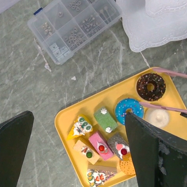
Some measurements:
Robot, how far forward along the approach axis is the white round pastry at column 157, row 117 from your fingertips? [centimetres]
12.5 centimeters
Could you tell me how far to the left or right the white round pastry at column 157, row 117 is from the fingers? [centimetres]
17.1 centimeters right
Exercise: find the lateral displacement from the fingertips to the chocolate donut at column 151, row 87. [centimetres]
15.9 centimeters right
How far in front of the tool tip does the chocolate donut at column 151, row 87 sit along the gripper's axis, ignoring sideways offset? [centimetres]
18.4 centimeters
